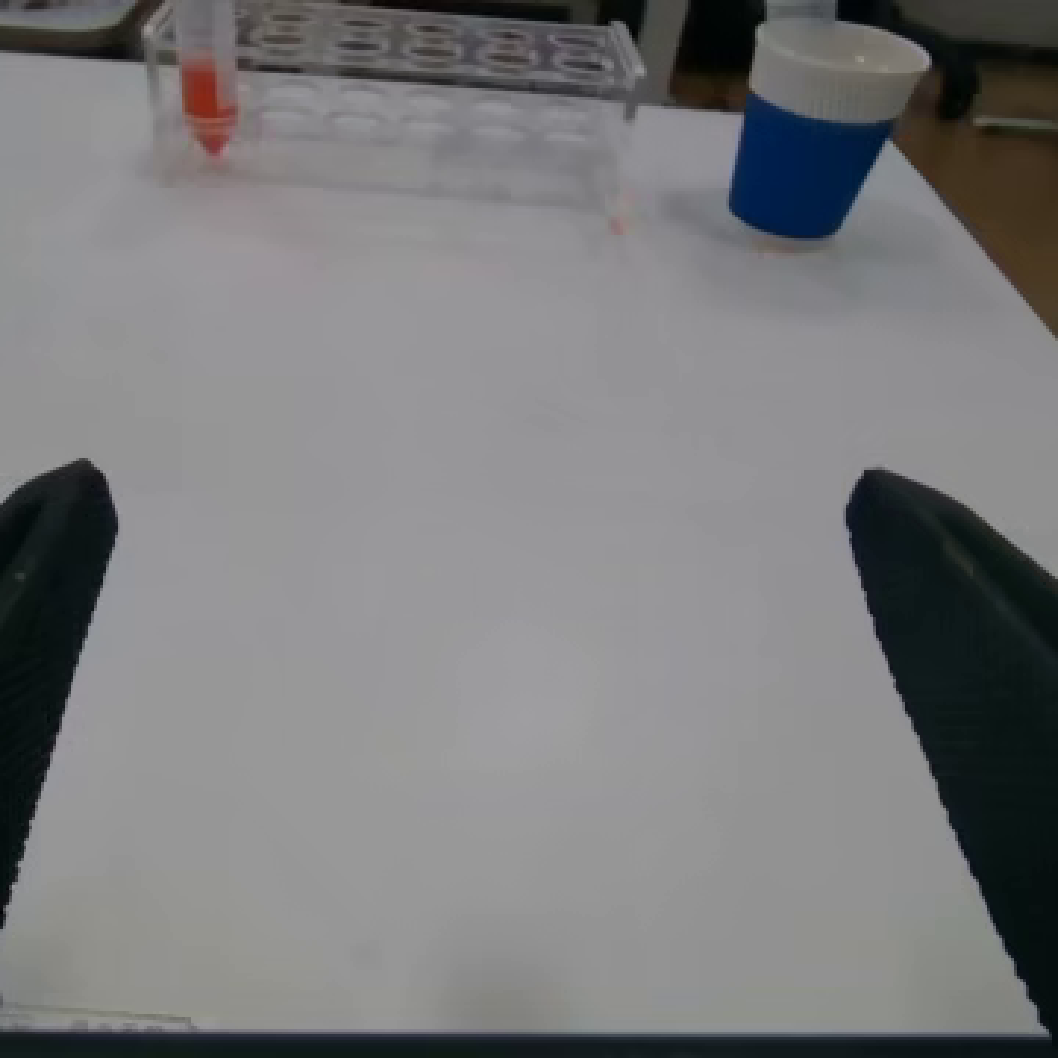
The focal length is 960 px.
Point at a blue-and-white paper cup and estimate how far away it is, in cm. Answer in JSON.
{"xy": [839, 72], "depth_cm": 41.4}
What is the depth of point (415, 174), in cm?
51.2
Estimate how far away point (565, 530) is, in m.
0.328
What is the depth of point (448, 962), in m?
0.222
